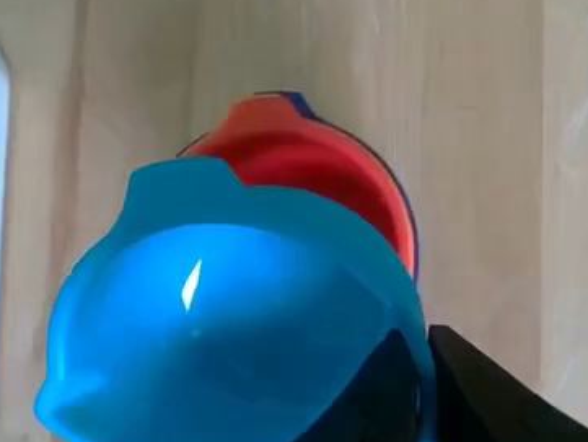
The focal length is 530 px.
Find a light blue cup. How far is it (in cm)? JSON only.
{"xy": [236, 296], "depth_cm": 12.0}
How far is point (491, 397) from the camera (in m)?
0.073
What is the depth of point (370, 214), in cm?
15.5
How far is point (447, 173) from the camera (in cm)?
21.0
